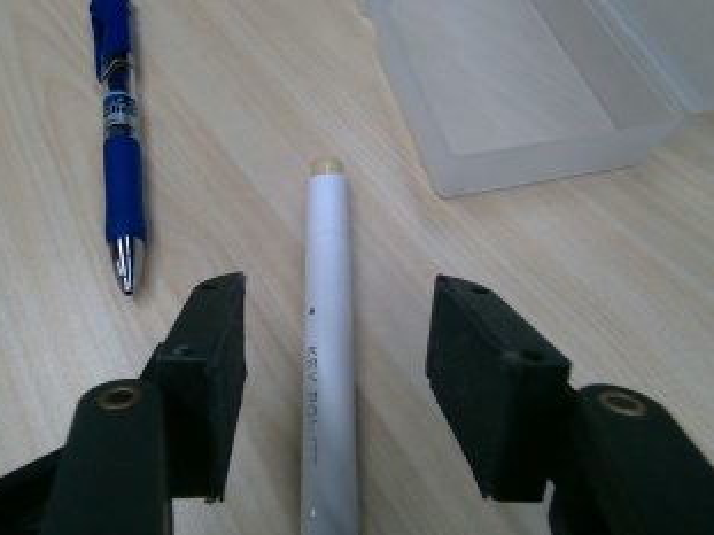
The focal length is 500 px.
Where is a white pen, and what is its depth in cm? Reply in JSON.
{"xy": [327, 510], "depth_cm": 10.7}
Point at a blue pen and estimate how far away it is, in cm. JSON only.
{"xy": [129, 239], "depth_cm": 14.3}
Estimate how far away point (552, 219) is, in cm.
15.1
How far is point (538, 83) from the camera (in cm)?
17.7
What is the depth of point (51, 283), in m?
0.147
